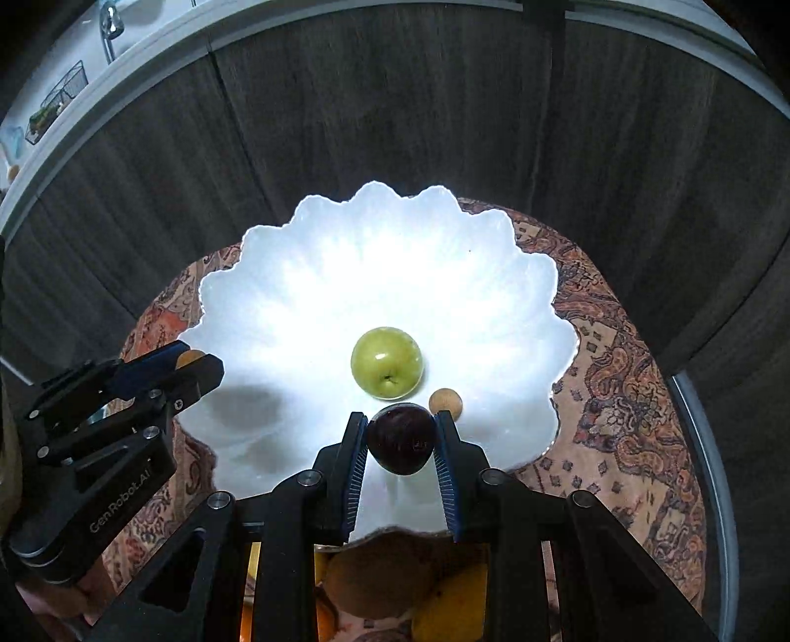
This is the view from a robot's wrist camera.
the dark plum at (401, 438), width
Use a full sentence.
A grasp on the dark plum at (401, 438) requires a jaw opening of about 28 millimeters.

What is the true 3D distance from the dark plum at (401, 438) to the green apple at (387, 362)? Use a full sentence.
The direct distance between the dark plum at (401, 438) and the green apple at (387, 362) works out to 84 millimeters.

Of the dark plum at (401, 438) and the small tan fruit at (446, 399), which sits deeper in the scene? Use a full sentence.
When the dark plum at (401, 438) and the small tan fruit at (446, 399) are compared by camera distance, the farther is the small tan fruit.

